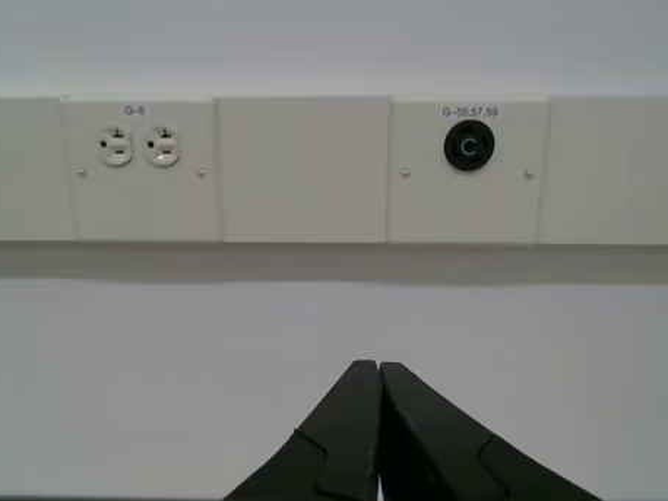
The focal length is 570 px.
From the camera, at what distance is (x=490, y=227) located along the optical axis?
1.519ft

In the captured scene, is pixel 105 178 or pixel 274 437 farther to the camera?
pixel 274 437

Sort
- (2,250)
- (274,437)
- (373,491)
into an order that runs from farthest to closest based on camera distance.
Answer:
(274,437) > (2,250) > (373,491)

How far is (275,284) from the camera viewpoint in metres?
0.526

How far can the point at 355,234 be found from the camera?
0.466 m

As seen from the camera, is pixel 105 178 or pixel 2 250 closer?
pixel 105 178

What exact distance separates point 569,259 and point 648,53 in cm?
18.0

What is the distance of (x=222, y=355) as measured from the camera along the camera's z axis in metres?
0.547

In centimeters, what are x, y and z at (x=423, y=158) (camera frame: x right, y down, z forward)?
(6.9, -7.1, 44.5)

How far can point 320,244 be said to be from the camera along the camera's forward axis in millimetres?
514

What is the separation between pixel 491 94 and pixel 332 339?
0.260 metres

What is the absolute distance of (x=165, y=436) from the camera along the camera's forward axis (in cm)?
57.2

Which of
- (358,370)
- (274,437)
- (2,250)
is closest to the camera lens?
(358,370)

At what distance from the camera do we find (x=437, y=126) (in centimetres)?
43.8

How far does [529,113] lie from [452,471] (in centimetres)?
41.7

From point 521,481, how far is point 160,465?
1.951 feet

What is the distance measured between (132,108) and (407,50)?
0.720 ft

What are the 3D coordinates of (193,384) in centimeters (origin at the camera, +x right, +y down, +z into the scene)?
(-13.9, 13.4, 55.6)

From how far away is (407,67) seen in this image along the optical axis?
46.5 cm

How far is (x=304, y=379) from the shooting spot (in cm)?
55.4

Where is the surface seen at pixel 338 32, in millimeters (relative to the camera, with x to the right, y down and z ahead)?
(4, -172, 458)

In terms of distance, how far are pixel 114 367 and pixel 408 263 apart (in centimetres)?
30.3

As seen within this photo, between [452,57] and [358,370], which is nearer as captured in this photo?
[358,370]
